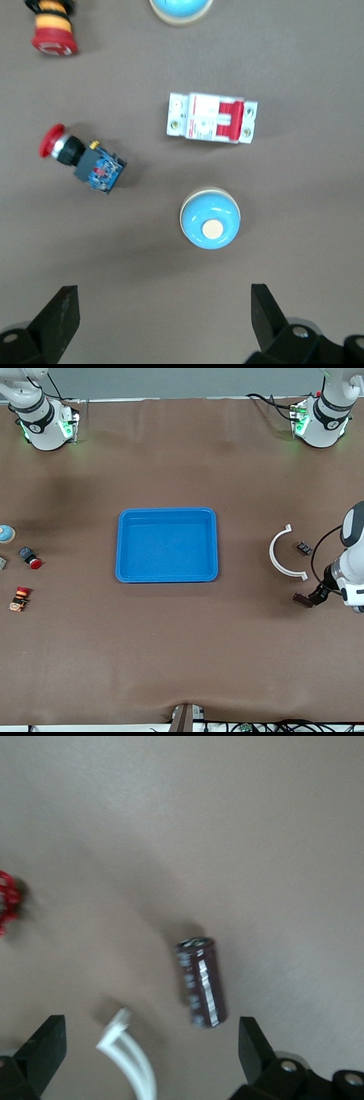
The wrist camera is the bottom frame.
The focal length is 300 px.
Give me the width of the capacitor seen at (200,980), please. Use millimeters. Format: JSON Answer: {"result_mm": 26}
Need the capacitor seen at (200,980)'s length. Use millimeters. Format: JSON Answer: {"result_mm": 67}
Could you estimate how far the capacitor seen at (200,980) is from the camera (millimeters)? Format: JSON Answer: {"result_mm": 208}
